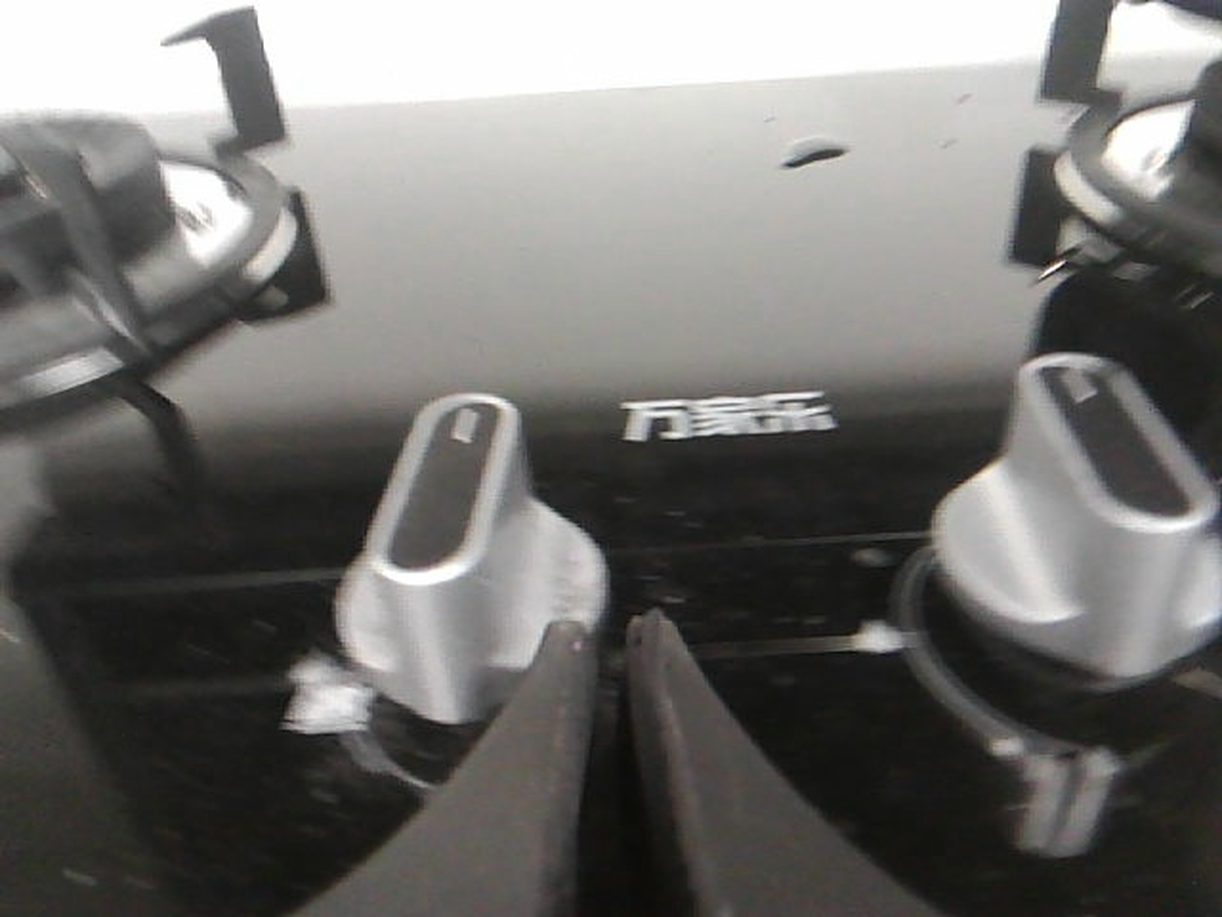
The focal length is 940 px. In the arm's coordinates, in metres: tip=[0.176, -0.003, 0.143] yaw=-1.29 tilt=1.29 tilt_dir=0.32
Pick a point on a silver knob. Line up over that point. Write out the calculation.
Silver knob: at (459, 554)
Where the gripper would land: (631, 838)
Offset right in the picture ≈ -0.020 m
Offset up in the picture ≈ 0.018 m
Picture right, in the arm's axes = (cos(yaw), sin(yaw)) = (cos(-1.29), sin(-1.29)) = (0.277, -0.961)
Picture up, in the arm's axes = (-sin(yaw), cos(yaw)) = (0.961, 0.277)
Move = offset right × picture right + offset up × picture up = -0.020 × (0.277, -0.961) + 0.018 × (0.961, 0.277) = (0.012, 0.024) m
Target = tip + move = (0.176, -0.003) + (0.012, 0.024) = (0.188, 0.021) m
Distance to move = √(0.012² + 0.024²) = 0.027 m
Lined up already (within 0.02 m)? 0.027 ≥ 0.02, so no
